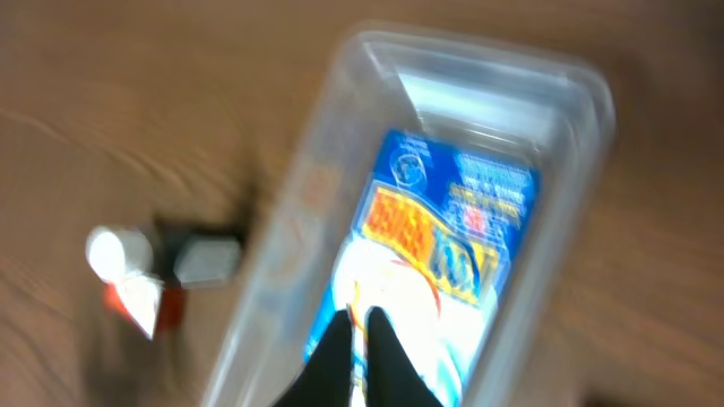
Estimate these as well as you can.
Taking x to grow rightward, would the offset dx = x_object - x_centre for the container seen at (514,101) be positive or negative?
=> positive
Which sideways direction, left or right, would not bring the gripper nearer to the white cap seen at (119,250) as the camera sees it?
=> right
